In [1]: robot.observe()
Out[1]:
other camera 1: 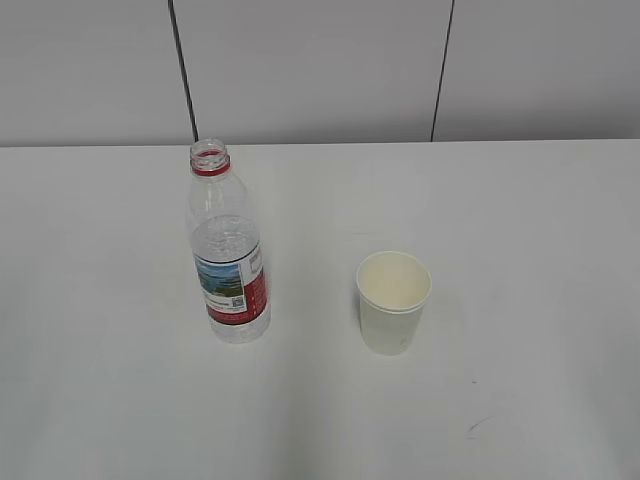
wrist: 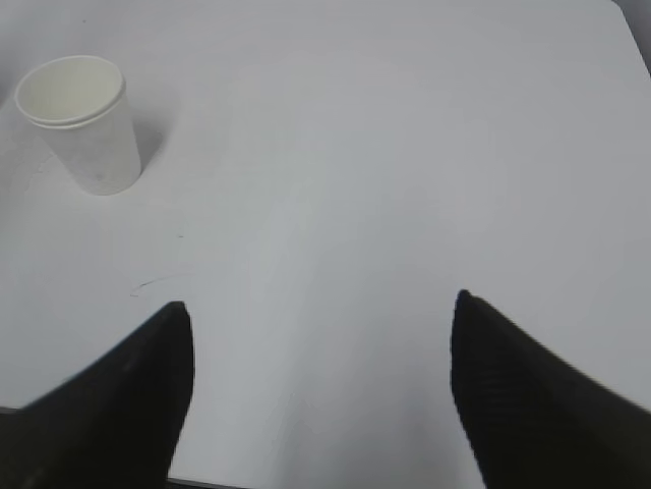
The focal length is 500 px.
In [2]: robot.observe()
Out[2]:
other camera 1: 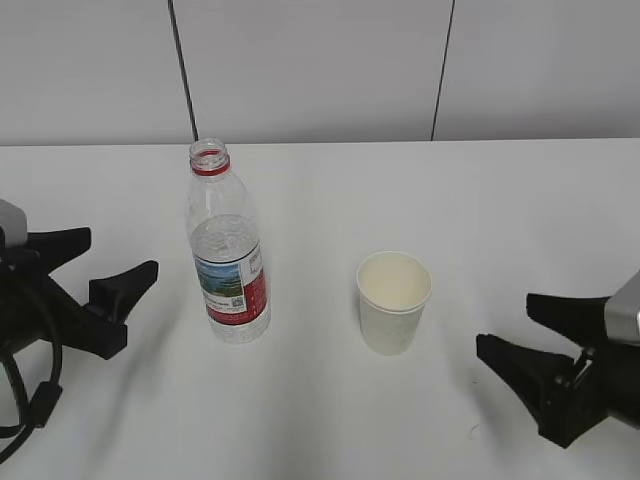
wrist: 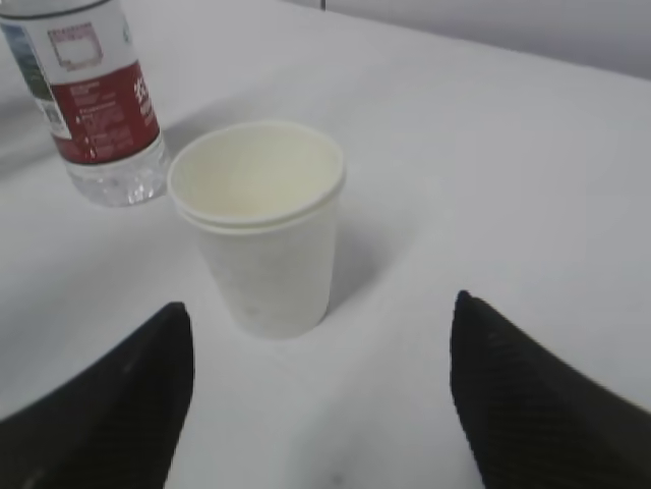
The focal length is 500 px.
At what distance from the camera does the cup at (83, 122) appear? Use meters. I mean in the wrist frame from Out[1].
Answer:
That's 0.349 metres.
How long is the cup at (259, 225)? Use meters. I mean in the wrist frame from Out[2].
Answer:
Best guess, 0.097 metres.
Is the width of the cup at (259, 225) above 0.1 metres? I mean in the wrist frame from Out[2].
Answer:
nope
